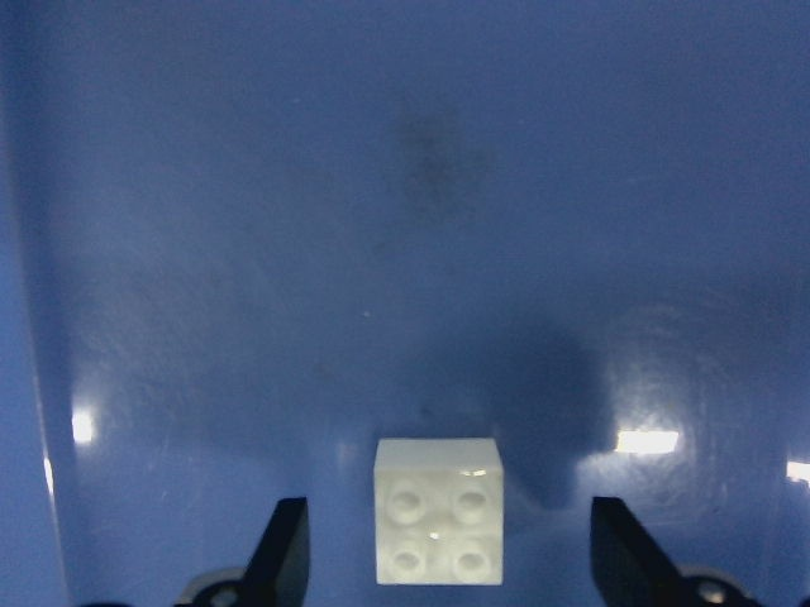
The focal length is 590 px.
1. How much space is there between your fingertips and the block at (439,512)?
0.8 cm
